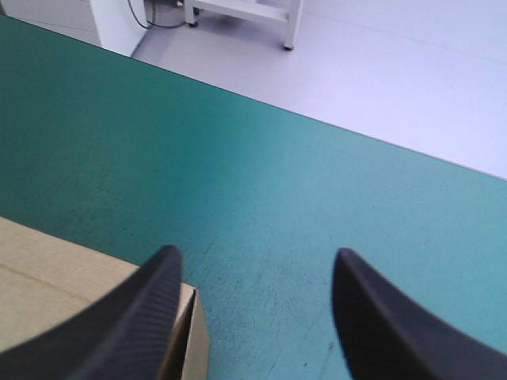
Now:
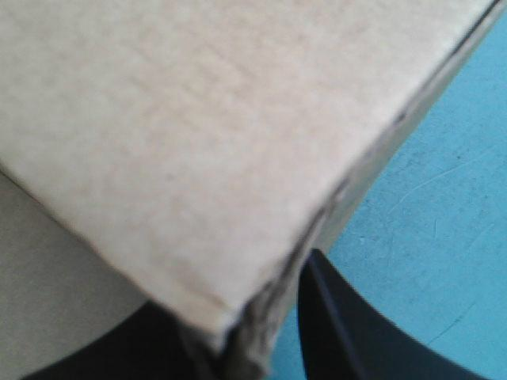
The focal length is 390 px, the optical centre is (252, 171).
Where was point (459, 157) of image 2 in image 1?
[259, 276]
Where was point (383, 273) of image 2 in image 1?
[233, 355]
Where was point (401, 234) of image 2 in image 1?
[238, 330]
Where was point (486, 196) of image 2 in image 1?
[275, 293]
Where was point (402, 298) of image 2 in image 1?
[244, 365]
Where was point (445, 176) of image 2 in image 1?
[254, 289]
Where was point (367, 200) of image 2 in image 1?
[218, 317]
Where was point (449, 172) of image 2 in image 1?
[256, 286]
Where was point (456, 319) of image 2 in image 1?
[272, 366]
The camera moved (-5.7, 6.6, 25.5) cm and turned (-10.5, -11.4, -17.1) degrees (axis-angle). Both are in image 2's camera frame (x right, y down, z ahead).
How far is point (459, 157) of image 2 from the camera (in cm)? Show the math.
Match in image 1: (259, 276)
Lens distortion: small
Without the rotation = (259, 276) rotated by (10.5, 11.4, 17.1) degrees = (315, 213)
Disparity in x = 315 - 459 = -144 px
Pixels from centre = 315 - 252 = 63 px
Depth = (focal length × move right - pixels from centre × move ahead) / disparity = (390 × (-5.7) - 63 × 25.5) / (-144) = (-2223 - 1606.5) / (-144) = -3829.5 / (-144) = 26.6 cm
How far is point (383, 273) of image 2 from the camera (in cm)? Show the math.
Match in image 1: (233, 355)
Lens distortion: small
Without the rotation = (233, 355) rotated by (10.5, 11.4, 17.1) degrees = (269, 273)
Disparity in x = 269 - 383 = -114 px
Pixels from centre = 269 - 252 = 17 px
Depth = (focal length × move right - pixels from centre × move ahead) / disparity = (390 × (-5.7) - 17 × 25.5) / (-114) = (-2223 - 433.5) / (-114) = -2656.5 / (-114) = 23.3 cm
